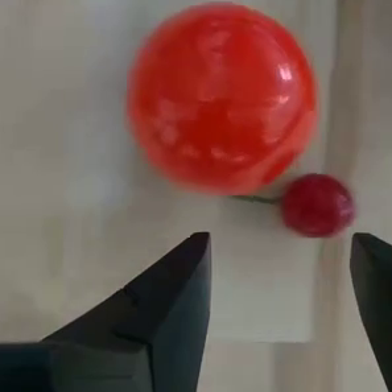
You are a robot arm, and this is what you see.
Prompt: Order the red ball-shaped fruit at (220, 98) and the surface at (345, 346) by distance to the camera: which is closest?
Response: red ball-shaped fruit at (220, 98)

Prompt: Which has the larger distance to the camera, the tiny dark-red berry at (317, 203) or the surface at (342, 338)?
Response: surface at (342, 338)

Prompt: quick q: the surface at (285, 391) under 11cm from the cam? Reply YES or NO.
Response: NO

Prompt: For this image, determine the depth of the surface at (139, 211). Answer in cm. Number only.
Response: 14.9

